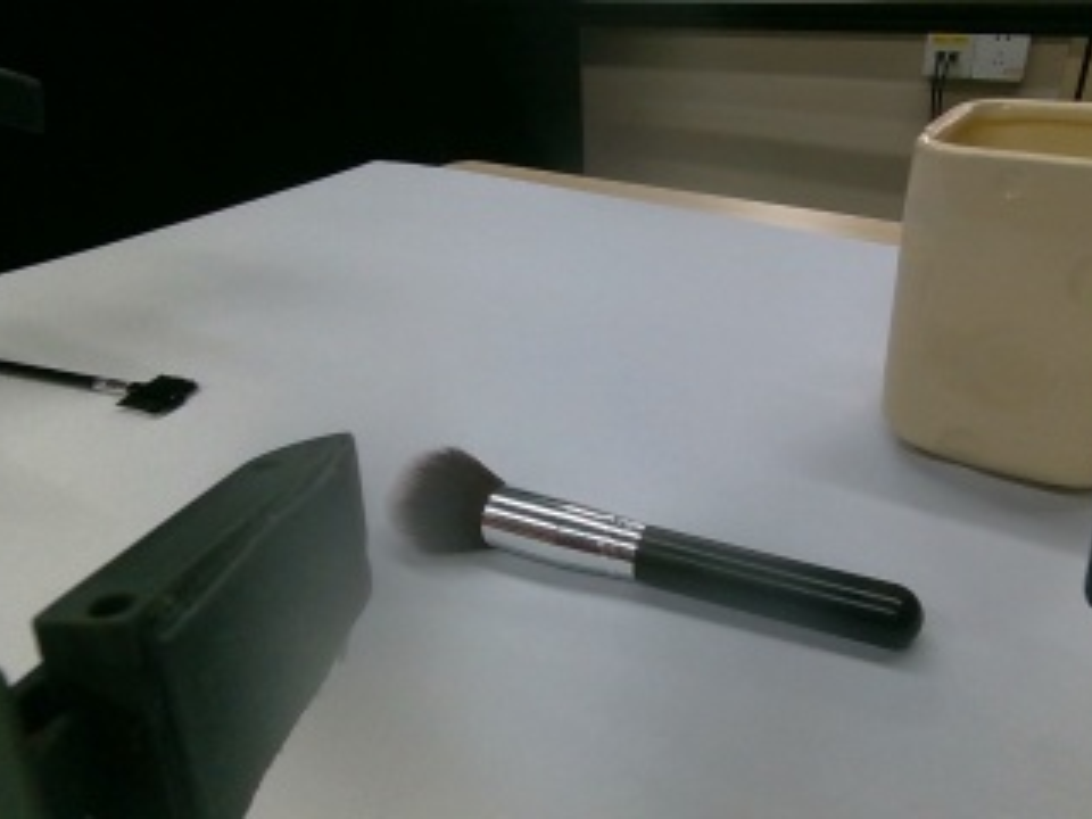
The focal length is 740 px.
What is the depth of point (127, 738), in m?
0.055
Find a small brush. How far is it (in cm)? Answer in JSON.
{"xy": [458, 510], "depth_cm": 22.9}
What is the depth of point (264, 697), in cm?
6.9
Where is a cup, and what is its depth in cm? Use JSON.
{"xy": [1066, 192], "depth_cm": 19.8}
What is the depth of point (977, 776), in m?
0.167
